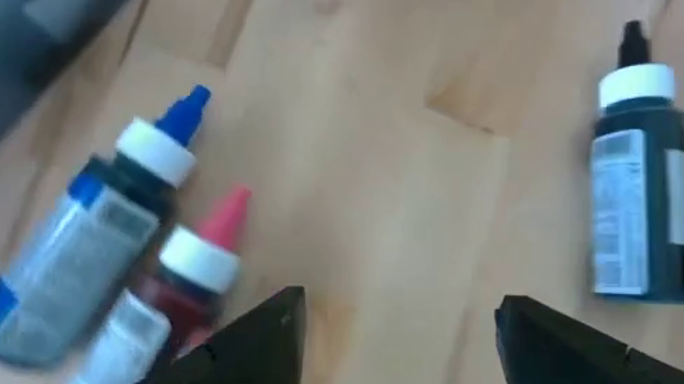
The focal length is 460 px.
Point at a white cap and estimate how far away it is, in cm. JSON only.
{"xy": [144, 145], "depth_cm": 16.5}
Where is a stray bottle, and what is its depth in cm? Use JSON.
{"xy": [38, 307], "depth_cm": 15.2}
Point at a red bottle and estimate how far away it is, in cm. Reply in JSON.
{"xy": [163, 311], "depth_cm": 15.5}
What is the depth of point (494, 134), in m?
0.20
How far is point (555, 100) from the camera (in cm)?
20.6
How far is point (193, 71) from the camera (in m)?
0.20
